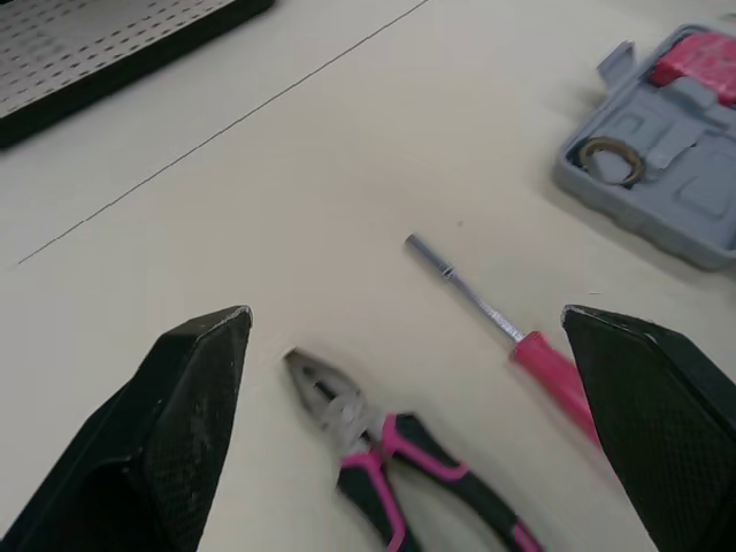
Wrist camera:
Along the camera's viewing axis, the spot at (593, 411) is 9 centimetres out.
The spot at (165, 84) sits 35 centimetres from the camera.
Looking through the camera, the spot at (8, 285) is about 27 centimetres away.
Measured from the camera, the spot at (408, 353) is 24 centimetres away.
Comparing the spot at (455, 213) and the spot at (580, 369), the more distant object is the spot at (455, 213).
